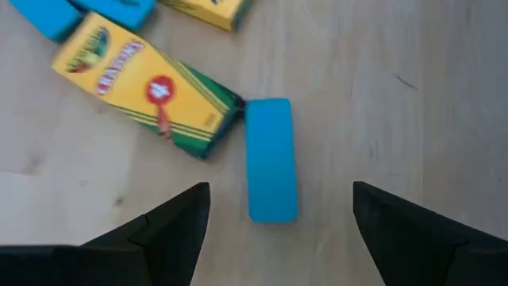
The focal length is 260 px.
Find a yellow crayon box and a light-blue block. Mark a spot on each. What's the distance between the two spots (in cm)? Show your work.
Yellow crayon box: at (187, 108), depth ~ 11.7 cm
Light-blue block: at (268, 121), depth ~ 11.8 cm
Offset in the image plane ~ 3.7 cm
Depth offset = 11.8 - 11.7 = 0.1 cm
Straight-line distance = sqrt(offset in the image plane**2 + depth offset**2) = sqrt(3.7**2 + 0.1**2) = 3.7 cm
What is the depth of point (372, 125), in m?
0.127
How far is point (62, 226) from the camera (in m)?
0.124
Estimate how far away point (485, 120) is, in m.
0.124
